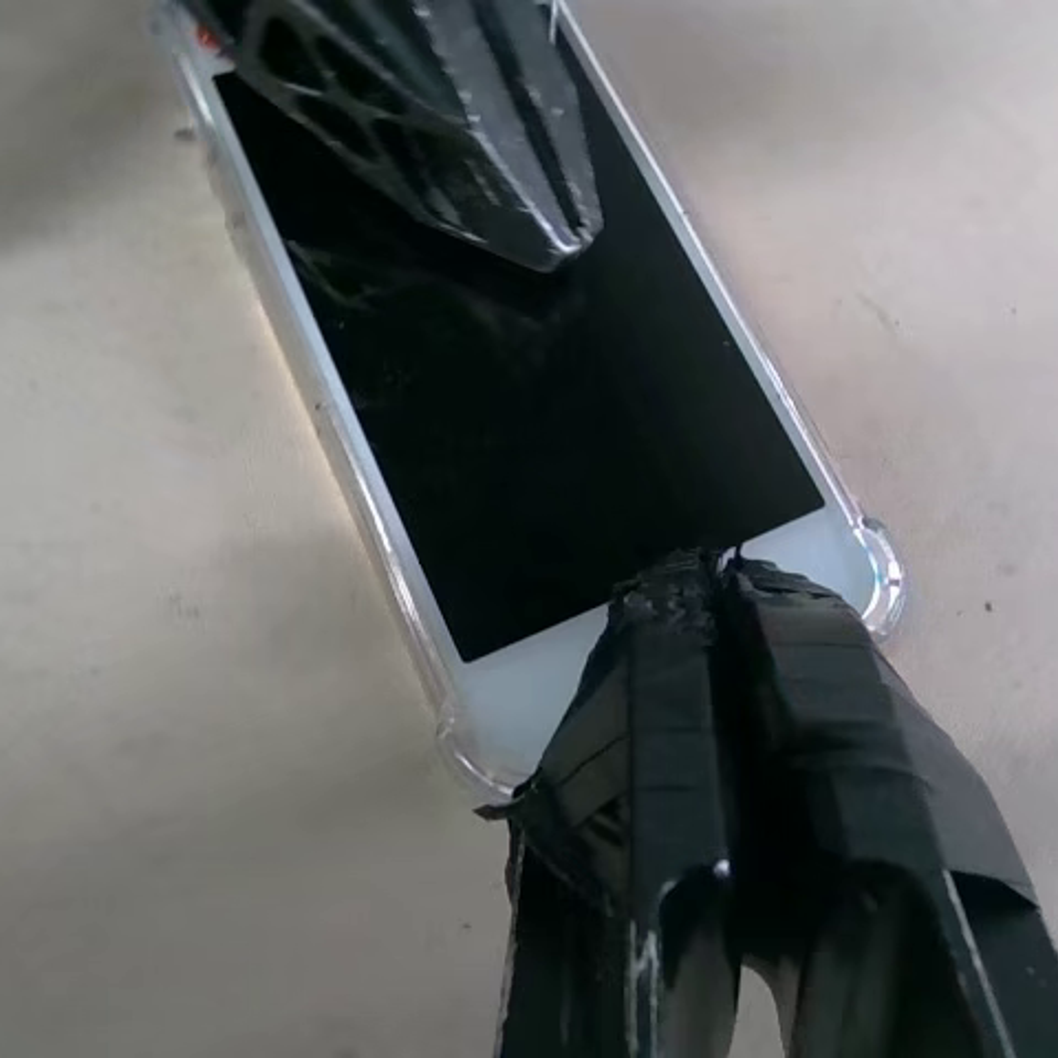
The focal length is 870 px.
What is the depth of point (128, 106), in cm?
10.8
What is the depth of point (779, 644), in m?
0.074
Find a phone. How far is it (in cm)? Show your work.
Position in the image: (534, 435)
Edge pixels: (309, 410), (697, 241)
Size in the image = sqrt((697 - 309)^2 + (410 - 241)^2) = 423 px
Actual size: about 5.3 cm
Distance = focal length * actual size / size in the image = 870 * 5.3 / 423 = 10.9 cm
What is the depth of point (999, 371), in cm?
12.2
